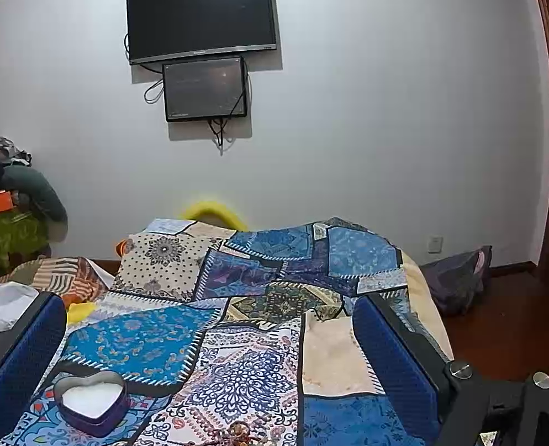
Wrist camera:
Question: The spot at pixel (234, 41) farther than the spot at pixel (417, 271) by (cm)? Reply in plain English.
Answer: I'd say 56 centimetres.

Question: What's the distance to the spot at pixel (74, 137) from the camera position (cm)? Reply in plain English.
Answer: Around 160 centimetres.

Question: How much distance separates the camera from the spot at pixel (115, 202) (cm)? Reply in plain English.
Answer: 171 centimetres or so.

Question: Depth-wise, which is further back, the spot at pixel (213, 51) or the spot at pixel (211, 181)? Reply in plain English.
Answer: The spot at pixel (211, 181), it's more distant.

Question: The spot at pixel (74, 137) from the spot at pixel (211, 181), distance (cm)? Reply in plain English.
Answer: Best guess: 82 centimetres.

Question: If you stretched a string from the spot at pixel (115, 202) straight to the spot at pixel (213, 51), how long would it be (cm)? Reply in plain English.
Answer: ~96 centimetres

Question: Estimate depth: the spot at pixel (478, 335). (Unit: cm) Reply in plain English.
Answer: Looks like 137 centimetres.

